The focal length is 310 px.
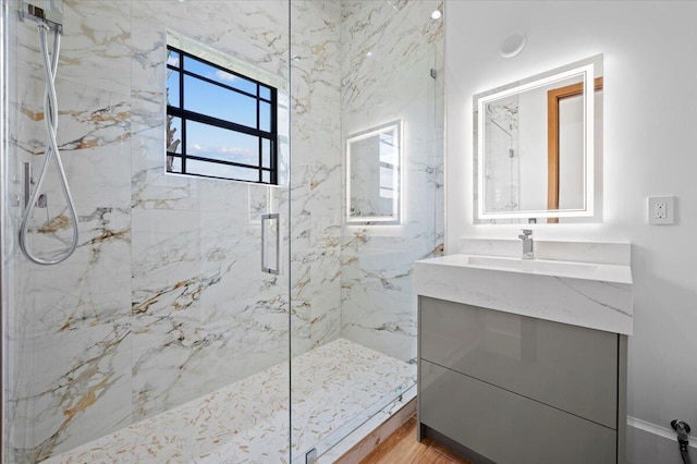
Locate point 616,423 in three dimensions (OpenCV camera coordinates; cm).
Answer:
(82, 58, 95)

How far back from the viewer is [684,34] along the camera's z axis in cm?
120

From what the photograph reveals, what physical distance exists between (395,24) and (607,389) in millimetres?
2264

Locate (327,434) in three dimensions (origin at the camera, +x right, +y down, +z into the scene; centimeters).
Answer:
(-10, 91, 140)

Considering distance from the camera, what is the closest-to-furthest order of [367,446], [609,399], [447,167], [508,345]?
[609,399], [508,345], [367,446], [447,167]

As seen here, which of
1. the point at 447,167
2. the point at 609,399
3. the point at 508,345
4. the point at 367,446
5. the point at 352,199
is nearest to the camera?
the point at 609,399

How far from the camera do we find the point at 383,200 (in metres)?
2.08

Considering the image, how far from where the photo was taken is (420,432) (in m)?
1.45

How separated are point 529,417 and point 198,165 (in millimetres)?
1883

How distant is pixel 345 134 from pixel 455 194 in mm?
950

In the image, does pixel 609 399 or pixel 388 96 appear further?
pixel 388 96

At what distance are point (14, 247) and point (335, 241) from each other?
65.3 inches

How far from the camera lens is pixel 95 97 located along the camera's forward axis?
1389 mm

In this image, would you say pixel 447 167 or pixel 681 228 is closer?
pixel 681 228

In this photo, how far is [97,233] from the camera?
141 centimetres

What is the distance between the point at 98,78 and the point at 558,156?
7.05ft

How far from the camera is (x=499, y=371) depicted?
118cm

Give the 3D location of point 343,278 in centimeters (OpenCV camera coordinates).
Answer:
(-4, 35, 234)

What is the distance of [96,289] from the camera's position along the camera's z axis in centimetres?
141

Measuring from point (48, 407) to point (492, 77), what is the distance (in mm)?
2610

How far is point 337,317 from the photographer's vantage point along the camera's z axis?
2361 millimetres

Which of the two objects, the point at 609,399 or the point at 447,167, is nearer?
the point at 609,399

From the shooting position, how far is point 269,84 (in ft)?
6.39
